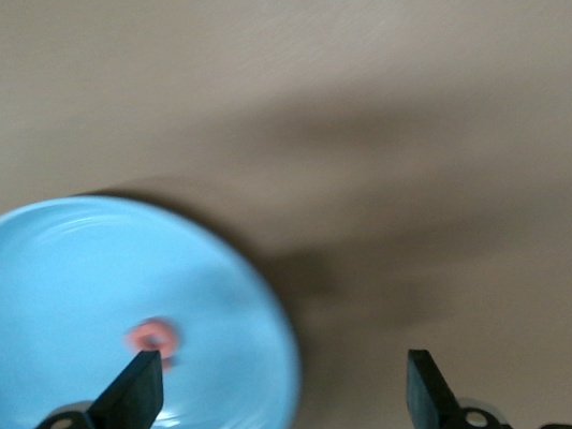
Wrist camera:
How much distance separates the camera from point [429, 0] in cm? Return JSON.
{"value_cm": 18.6}
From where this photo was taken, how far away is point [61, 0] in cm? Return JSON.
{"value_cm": 20.8}
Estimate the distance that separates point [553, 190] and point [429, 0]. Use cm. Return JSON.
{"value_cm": 11.5}
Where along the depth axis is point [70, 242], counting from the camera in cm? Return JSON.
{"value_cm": 24.2}
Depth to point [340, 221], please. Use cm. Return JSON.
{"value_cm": 22.6}
